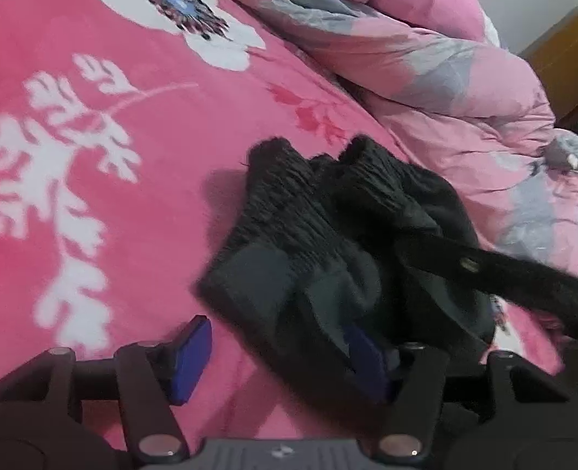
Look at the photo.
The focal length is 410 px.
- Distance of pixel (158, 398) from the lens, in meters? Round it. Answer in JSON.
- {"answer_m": 0.07}
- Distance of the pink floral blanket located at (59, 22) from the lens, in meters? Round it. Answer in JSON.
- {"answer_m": 0.21}
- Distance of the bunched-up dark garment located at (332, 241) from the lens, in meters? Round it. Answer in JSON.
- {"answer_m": 0.19}
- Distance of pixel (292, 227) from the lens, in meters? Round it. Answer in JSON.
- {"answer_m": 0.18}
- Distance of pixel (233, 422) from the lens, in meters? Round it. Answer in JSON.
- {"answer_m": 0.14}
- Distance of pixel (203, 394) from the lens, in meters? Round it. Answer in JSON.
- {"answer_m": 0.14}
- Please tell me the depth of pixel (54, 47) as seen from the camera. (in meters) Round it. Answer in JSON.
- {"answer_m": 0.19}
